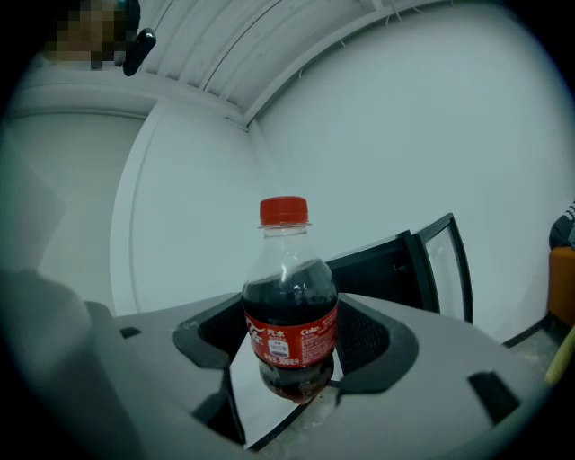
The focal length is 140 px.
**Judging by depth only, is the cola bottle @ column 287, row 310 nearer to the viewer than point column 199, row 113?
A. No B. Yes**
B.

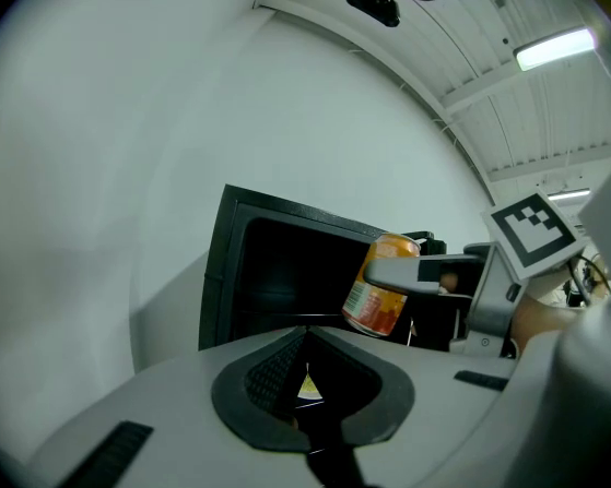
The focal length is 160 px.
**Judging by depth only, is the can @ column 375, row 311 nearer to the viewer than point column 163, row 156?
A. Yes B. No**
A.

